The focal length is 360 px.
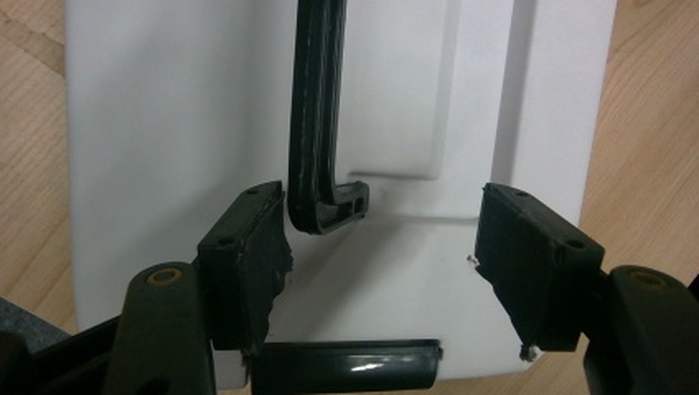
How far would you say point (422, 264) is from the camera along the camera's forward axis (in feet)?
0.446

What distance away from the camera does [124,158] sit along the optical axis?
0.115m

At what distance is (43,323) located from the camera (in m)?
0.133

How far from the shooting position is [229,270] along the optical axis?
0.217 feet

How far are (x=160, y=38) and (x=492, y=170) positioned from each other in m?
0.123

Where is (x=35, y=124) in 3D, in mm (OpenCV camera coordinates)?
(-108, -25, 122)

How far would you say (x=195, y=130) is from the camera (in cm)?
11.8

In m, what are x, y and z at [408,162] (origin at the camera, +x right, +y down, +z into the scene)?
(0.021, -0.013, 0.130)

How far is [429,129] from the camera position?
0.130m

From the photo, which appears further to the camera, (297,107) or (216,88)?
(216,88)

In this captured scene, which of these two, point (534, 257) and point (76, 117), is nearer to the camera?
point (534, 257)

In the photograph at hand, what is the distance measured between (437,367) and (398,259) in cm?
4.5

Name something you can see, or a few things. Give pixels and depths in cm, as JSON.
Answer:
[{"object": "black latch", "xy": [347, 367], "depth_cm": 12.8}]

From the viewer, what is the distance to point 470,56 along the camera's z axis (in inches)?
5.07

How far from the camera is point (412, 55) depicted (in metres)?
0.125

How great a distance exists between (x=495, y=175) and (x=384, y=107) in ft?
0.165

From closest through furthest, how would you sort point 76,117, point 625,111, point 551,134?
1. point 76,117
2. point 551,134
3. point 625,111

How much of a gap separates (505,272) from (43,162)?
153mm
